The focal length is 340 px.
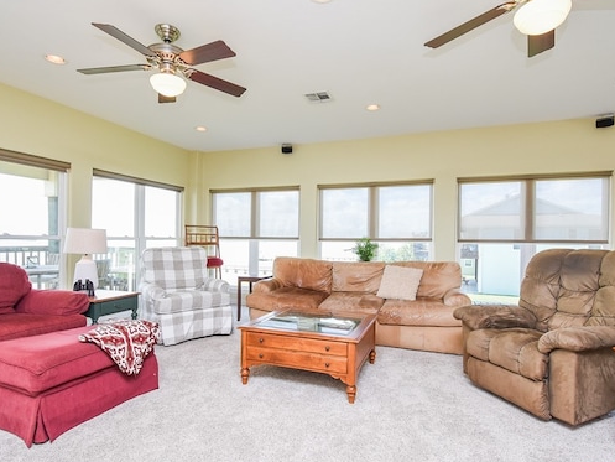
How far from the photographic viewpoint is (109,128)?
14.5 ft

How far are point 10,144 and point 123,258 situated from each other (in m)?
1.94

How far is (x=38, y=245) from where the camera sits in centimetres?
374

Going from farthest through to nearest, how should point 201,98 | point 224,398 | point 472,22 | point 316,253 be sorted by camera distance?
point 316,253 → point 201,98 → point 224,398 → point 472,22

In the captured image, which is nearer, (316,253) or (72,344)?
(72,344)

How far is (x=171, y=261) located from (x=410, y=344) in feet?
9.56

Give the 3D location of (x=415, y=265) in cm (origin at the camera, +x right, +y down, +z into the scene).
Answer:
(133, 44, 416)

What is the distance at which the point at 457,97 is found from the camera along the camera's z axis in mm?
3610

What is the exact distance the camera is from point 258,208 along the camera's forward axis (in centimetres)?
581

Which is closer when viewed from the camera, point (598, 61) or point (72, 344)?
point (72, 344)

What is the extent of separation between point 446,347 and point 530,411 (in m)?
1.25

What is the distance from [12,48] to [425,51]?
3.29 m

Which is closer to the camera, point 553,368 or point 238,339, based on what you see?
point 553,368

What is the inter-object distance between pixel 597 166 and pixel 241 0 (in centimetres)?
447

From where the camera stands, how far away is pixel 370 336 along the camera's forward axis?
113 inches

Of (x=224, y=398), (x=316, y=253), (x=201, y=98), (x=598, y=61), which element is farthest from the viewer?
(x=316, y=253)

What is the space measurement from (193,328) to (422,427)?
8.38ft

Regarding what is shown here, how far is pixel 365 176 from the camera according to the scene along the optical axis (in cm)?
516

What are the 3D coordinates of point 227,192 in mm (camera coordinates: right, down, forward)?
(-1431, -666, 5975)

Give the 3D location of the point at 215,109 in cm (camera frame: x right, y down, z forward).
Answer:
(-108, -142, 400)

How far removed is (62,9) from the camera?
2257mm

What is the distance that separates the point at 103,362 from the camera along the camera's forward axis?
6.88ft

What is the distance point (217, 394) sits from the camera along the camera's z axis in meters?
2.38
